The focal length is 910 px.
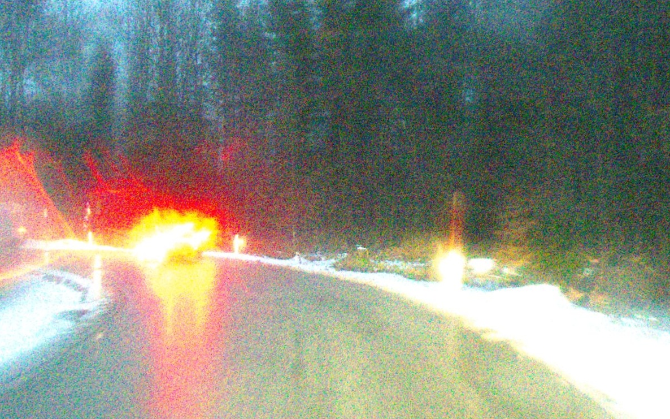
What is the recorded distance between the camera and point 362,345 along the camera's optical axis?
461 inches

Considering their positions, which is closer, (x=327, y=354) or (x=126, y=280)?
(x=327, y=354)

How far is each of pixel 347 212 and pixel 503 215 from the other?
3123 cm

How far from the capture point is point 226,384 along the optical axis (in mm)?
9141

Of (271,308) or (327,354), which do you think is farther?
(271,308)

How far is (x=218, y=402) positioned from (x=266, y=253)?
3983 centimetres

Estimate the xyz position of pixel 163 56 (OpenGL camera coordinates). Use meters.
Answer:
(-10.92, 9.31, -59.75)

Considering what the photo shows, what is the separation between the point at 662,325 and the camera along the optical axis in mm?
19445

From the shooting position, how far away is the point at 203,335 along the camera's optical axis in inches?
533

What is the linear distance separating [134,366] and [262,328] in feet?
11.8

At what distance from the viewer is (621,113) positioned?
44.2 m

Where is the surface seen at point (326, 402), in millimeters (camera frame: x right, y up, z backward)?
(-70, -1613, -7973)

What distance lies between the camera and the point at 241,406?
25.7ft

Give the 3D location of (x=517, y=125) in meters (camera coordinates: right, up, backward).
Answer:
(5.83, 2.55, -28.97)

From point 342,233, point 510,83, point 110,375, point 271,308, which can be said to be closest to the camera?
point 110,375

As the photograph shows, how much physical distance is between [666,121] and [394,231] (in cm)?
4447

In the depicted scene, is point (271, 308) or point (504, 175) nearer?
point (271, 308)

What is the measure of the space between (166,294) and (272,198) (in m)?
33.0

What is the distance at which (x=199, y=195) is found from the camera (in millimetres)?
78396

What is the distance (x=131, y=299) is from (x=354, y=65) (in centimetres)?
3731

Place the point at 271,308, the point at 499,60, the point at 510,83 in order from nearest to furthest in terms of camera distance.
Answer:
the point at 271,308
the point at 499,60
the point at 510,83

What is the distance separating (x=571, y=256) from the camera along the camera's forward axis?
89.7ft

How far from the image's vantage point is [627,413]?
7508 millimetres
